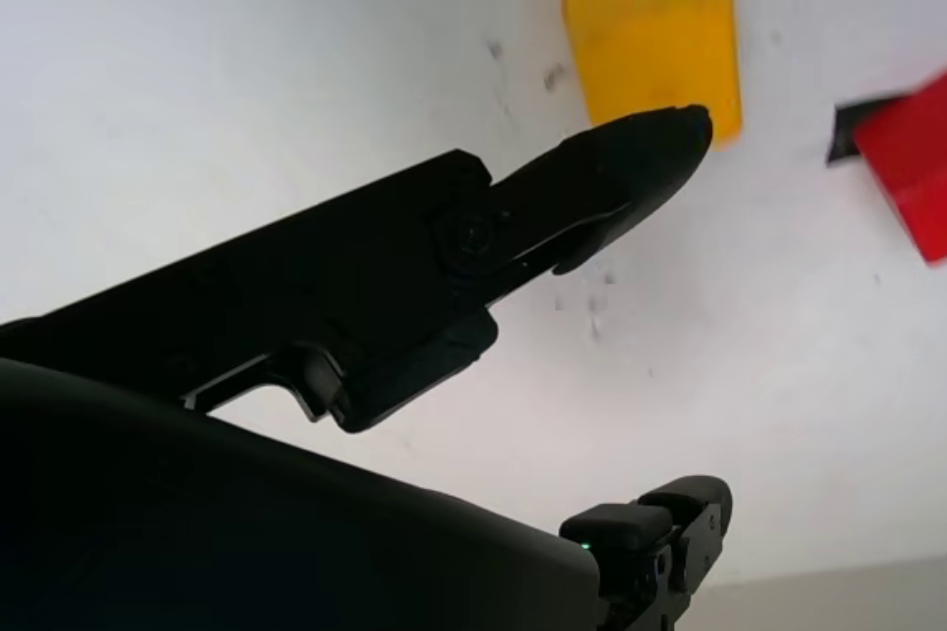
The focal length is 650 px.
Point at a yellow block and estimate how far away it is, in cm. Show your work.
Pixel: (648, 50)
Edges: (579, 66), (736, 66)
Size in the image = 736 - 579 = 157 px
True size ≈ 4.7 cm
Distance from the camera = focal length · true size / size in the image = 650 · 4.7 / 157 = 19.5 cm
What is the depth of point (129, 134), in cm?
24.9
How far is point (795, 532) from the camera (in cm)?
63.8
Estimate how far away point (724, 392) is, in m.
0.425
